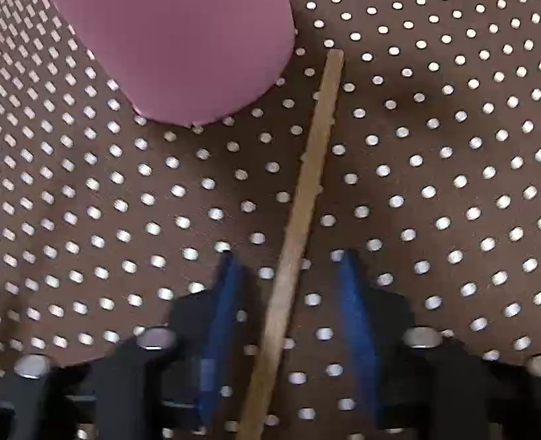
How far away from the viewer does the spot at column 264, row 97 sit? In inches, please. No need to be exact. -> roughly 6 in
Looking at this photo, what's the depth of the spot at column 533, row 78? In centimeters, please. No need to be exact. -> roughly 14 cm
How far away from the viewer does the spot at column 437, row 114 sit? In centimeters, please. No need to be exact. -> roughly 14 cm
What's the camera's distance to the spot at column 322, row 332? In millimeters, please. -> roughly 129 mm
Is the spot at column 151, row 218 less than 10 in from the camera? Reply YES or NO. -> YES
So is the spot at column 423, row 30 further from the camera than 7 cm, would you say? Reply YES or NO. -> YES
